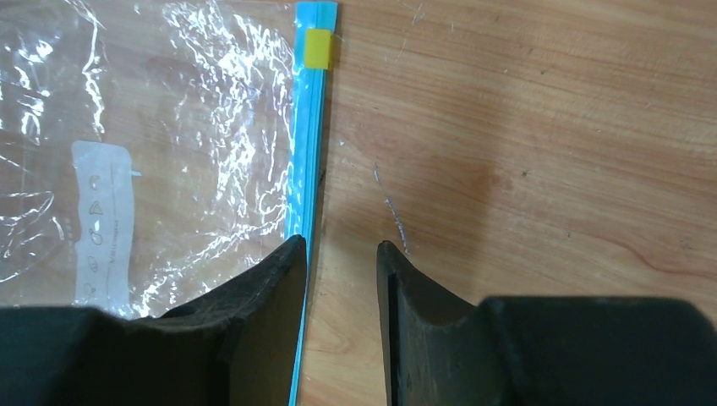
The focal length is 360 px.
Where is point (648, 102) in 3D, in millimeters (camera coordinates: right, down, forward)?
(94, -32, 115)

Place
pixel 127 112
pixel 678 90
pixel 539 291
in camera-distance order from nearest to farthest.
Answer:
pixel 678 90
pixel 539 291
pixel 127 112

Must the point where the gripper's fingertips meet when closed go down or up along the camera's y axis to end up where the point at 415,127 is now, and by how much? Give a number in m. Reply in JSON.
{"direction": "up", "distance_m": 0.046}

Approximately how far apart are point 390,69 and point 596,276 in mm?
108

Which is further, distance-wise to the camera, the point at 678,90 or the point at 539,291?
the point at 539,291

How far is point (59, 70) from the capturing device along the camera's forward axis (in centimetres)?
18.7

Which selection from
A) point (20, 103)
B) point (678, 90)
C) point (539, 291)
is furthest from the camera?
point (20, 103)

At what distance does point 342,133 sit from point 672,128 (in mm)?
112

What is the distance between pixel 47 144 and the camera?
20.2 cm

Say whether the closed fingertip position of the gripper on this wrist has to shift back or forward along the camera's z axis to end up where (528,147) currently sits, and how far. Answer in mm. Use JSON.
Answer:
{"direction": "back", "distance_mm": 20}

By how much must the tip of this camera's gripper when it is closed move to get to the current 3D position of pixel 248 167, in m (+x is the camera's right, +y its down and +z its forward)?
(-0.043, -0.033, 0.016)

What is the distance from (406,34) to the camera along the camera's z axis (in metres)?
0.13

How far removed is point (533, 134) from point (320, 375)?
0.15m

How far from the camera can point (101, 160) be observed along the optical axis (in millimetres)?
192

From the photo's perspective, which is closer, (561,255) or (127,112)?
(561,255)

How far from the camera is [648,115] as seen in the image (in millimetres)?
116

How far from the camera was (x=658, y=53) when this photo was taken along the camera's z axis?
0.11 m

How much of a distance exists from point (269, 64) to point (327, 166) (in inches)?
1.93

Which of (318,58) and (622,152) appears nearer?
(622,152)

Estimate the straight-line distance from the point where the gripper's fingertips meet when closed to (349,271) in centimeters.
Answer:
1.9

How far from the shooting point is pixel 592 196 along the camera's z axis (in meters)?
0.13

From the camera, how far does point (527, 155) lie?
0.425 feet

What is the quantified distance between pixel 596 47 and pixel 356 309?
135 mm

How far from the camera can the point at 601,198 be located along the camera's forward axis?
0.13 metres

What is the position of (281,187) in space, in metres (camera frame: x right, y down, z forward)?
(-0.033, -0.006, 0.163)

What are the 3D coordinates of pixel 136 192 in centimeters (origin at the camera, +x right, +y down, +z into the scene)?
(-11.5, -0.4, 19.0)

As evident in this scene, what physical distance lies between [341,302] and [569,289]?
0.09m
